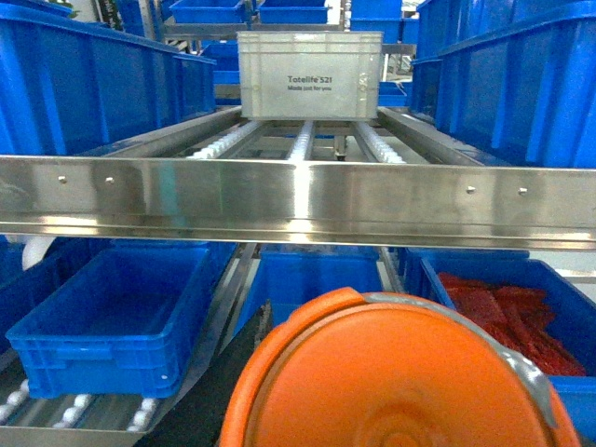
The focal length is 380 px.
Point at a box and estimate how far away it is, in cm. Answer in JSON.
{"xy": [296, 74], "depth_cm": 99.9}
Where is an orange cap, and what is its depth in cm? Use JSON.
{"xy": [357, 372], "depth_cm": 7.2}
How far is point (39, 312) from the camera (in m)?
0.80
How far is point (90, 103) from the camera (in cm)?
51.1
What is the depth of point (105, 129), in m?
0.54
